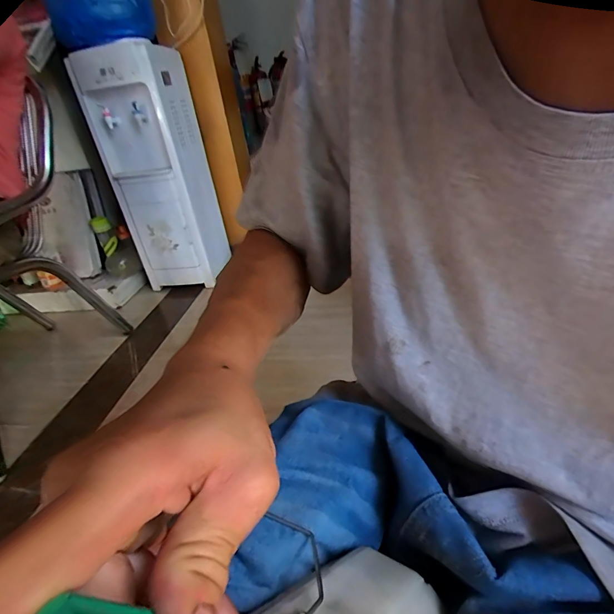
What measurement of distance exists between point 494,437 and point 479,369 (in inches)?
1.64

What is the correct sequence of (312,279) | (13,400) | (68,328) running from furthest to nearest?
(68,328)
(13,400)
(312,279)

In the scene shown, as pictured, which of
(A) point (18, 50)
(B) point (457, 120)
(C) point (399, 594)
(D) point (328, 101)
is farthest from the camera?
(A) point (18, 50)

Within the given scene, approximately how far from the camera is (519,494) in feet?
0.73

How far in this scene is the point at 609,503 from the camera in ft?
0.62

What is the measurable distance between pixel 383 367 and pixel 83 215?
155.9cm

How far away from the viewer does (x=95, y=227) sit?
4.637 ft

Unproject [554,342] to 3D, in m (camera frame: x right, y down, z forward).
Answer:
(0.137, 0.020, 0.200)

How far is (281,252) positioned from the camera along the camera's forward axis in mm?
322

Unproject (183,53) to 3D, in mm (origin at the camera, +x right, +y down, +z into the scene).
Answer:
(-404, -831, 1182)

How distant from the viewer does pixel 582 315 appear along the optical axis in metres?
0.18

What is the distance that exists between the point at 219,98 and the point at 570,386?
1400mm

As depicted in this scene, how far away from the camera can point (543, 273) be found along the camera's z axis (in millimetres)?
187

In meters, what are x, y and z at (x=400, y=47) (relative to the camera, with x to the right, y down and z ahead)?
(0.052, -0.145, 0.201)

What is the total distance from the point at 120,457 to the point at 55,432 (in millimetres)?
992

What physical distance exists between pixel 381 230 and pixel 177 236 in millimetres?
1256

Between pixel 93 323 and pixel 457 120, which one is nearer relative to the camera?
pixel 457 120

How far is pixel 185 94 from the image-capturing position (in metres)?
1.24

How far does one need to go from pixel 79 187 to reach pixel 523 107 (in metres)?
1.64

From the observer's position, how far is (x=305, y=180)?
10.82 inches

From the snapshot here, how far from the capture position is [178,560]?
11.7cm

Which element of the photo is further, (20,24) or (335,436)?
(20,24)

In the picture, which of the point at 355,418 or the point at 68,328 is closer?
the point at 355,418
